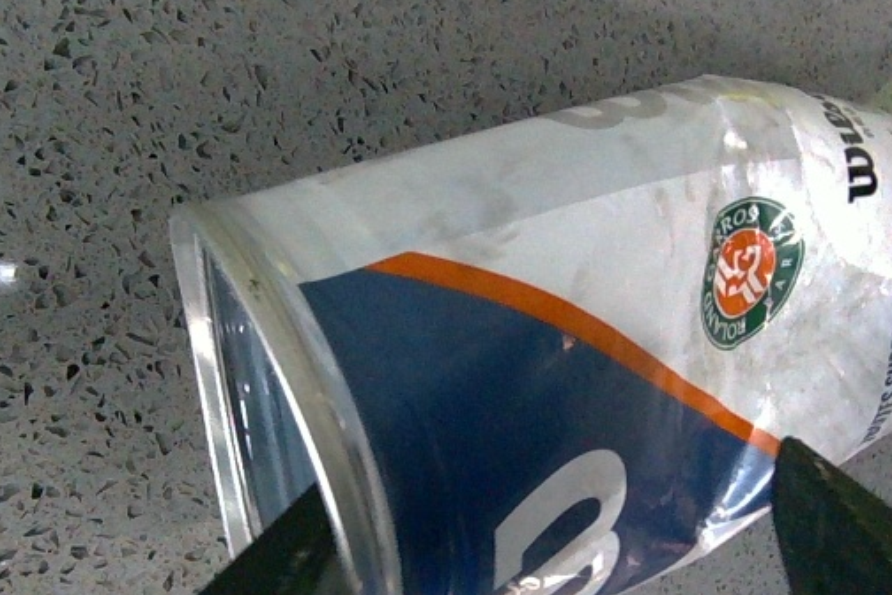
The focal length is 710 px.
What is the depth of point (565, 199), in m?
0.098
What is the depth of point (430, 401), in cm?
8.1
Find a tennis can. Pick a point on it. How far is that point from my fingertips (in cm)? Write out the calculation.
Where the fingertips would meet: at (567, 467), depth ≈ 10.2 cm
Tennis can: at (613, 344), depth ≈ 9.8 cm
Ahead = object depth − fingertip depth = 9.8 − 10.2 = -0.4 cm
Right of the fingertips ≈ 0.6 cm
Down from the fingertips ≈ -1.8 cm
Straight-line distance = √(ahead² + right² + down²) = √((-0.4)² + 0.6² + (-1.8)²) = 1.9 cm
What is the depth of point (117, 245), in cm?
11.9
